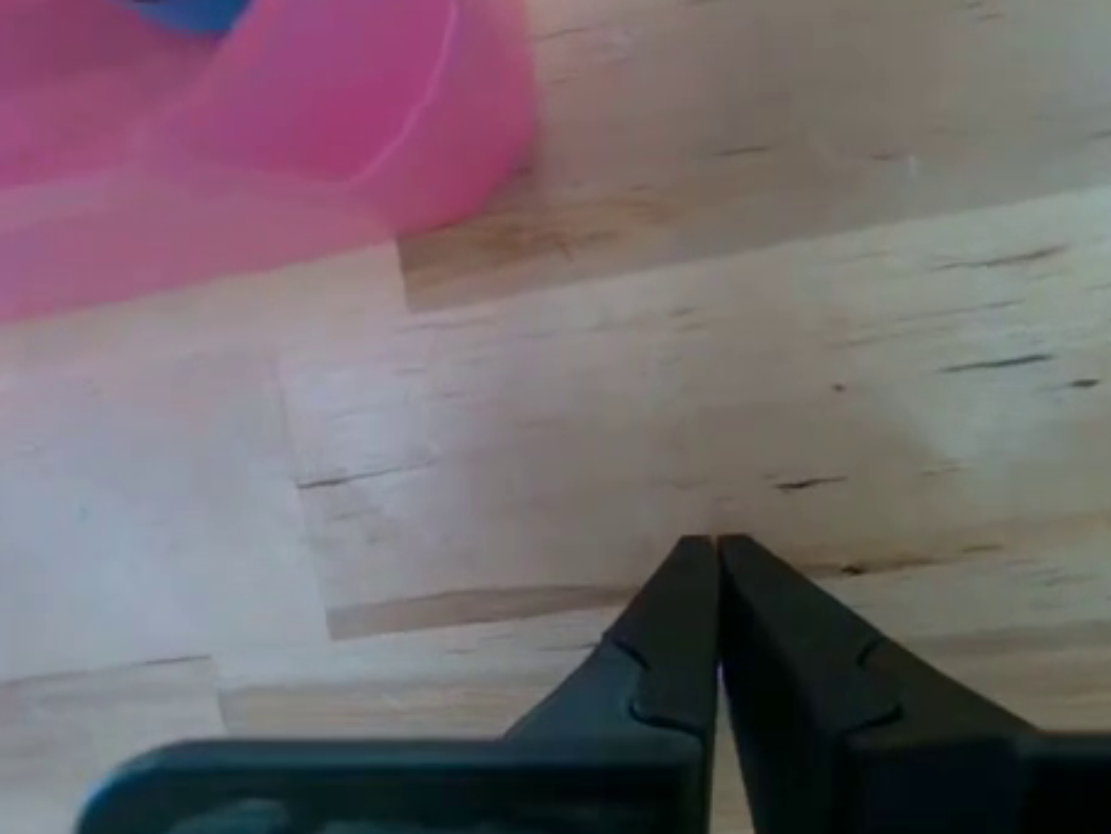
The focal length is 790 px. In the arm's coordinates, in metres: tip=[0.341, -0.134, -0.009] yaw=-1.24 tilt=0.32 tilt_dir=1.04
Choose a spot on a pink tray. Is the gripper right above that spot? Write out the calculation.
Pink tray: at (110, 159)
Going straight down, the gripper lands at: (730, 557)
Offset right in the picture ≈ -0.095 m
Offset up in the picture ≈ 0.058 m
Picture right, in the arm's axes = (cos(yaw), sin(yaw)) = (cos(-1.24), sin(-1.24)) = (0.325, -0.946)
Picture up, in the arm's axes = (-sin(yaw), cos(yaw)) = (0.946, 0.325)
Move = offset right × picture right + offset up × picture up = -0.095 × (0.325, -0.946) + 0.058 × (0.946, 0.325) = (0.024, 0.109) m
Goal = tip + move = (0.341, -0.134) + (0.024, 0.109) = (0.365, -0.025) m
Length of the move = √(0.024² + 0.109²) = 0.112 m
Lined up (within 0.02 m)? 0.112 ≥ 0.02, so no
